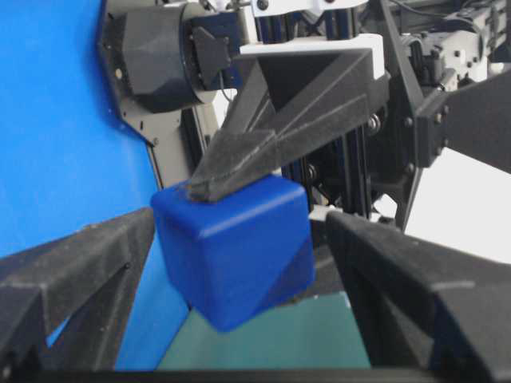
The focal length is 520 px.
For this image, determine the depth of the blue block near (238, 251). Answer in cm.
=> Approximately 15.6 centimetres
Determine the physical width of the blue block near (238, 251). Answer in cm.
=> Approximately 5.0 centimetres
